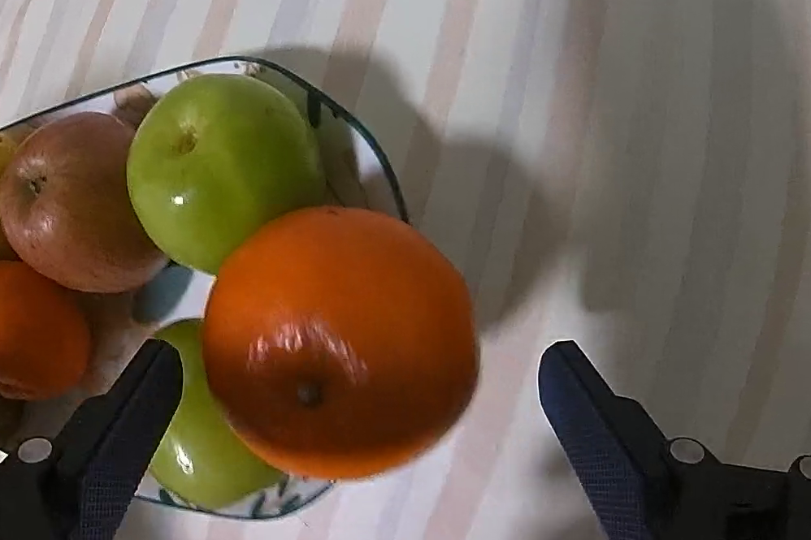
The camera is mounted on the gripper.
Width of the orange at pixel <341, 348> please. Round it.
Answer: roughly 6 centimeters
